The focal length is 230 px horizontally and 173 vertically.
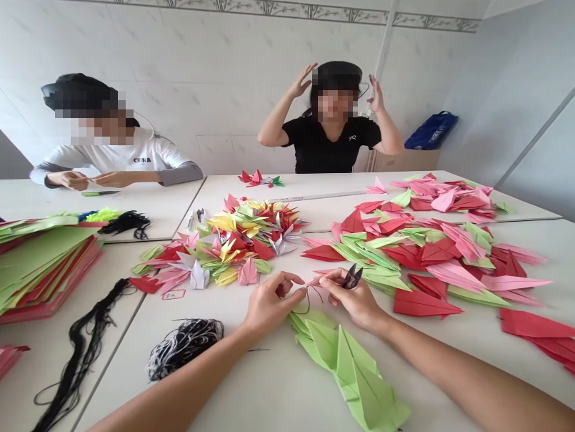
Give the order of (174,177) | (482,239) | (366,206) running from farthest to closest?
(174,177) → (366,206) → (482,239)

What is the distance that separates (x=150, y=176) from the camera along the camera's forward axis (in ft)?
3.054

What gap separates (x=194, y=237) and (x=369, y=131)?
106.6cm

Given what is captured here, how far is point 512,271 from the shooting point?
0.447 m

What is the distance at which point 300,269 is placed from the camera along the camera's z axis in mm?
478

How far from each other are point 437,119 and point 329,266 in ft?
7.003

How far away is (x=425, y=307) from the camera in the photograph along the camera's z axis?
0.370m

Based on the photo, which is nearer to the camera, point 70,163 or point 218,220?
point 218,220

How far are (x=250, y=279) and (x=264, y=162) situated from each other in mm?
1789

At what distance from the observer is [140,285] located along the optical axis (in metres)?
0.440

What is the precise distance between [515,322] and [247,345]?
0.446m

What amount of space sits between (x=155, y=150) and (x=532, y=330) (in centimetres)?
134.5

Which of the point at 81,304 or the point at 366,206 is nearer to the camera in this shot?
the point at 81,304

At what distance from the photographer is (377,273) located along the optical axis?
45.2 cm

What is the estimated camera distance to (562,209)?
4.002 feet

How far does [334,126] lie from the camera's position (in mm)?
1096

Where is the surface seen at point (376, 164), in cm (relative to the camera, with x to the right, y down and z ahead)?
(83.8, -62.3, 211.9)

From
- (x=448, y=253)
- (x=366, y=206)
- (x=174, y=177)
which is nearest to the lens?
(x=448, y=253)

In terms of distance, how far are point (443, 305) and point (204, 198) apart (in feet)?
2.620

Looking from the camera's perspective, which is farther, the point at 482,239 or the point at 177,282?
the point at 482,239

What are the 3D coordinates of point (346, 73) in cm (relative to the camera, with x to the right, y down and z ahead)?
(20.2, -63.5, 80.4)

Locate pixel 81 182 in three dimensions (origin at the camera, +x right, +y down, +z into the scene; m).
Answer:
(-0.684, -0.143, 0.802)

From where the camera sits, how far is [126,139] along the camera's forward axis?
0.911 m
